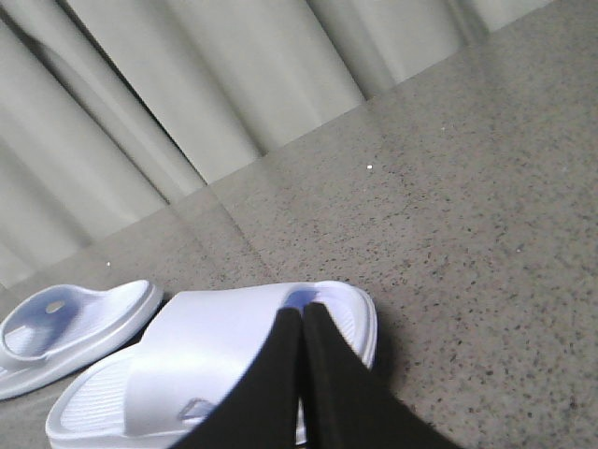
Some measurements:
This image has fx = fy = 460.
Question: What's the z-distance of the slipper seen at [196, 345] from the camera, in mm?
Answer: About 237 millimeters.

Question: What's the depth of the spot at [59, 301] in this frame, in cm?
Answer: 43.0 centimeters.

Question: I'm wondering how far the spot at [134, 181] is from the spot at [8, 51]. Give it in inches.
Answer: Roughly 8.9 inches.

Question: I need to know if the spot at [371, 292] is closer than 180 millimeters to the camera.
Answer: nope

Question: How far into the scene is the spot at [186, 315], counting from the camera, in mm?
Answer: Maybe 260 millimeters.

